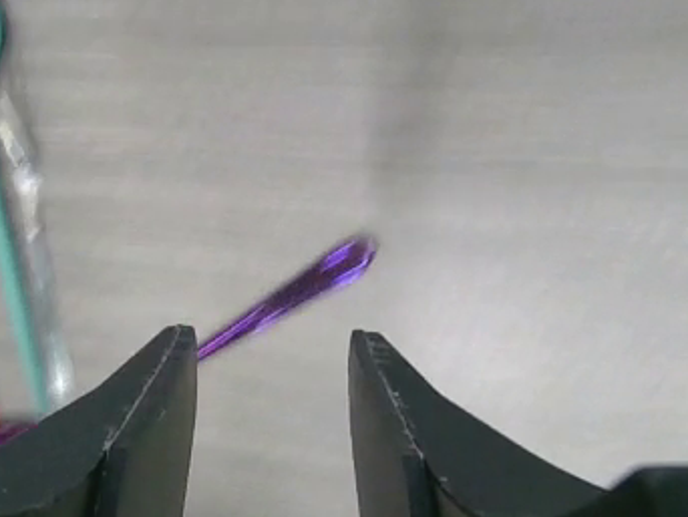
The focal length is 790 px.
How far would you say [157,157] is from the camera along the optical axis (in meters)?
0.27

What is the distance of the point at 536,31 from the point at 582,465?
141 millimetres

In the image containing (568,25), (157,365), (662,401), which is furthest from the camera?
(662,401)

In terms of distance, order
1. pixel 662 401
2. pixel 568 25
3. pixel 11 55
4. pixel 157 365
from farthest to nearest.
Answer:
pixel 11 55
pixel 662 401
pixel 568 25
pixel 157 365

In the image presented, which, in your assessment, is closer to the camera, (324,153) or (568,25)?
(568,25)

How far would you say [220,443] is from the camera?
0.988 ft

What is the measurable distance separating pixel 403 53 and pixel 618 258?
3.55 inches

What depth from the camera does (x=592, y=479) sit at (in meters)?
0.27

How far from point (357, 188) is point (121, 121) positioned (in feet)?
0.29

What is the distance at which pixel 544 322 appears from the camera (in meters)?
0.26

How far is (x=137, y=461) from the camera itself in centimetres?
9.1

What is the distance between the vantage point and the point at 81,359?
1.007 ft

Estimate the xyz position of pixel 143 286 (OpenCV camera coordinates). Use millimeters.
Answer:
(-75, 10, 290)

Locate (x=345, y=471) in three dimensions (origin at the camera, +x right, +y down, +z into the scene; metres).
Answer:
(0.000, 0.078, 0.291)

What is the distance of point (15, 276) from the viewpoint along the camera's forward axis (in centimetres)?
29.8

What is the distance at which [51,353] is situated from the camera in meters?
0.31

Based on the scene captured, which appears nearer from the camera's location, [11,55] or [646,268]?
[646,268]

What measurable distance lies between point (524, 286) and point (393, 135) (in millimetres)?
63

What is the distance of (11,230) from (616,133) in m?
0.22

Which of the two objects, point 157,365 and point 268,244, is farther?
point 268,244

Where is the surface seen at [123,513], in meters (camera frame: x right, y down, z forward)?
(-0.024, 0.028, 0.084)

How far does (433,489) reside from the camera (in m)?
0.08

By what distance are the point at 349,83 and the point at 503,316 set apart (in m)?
0.09
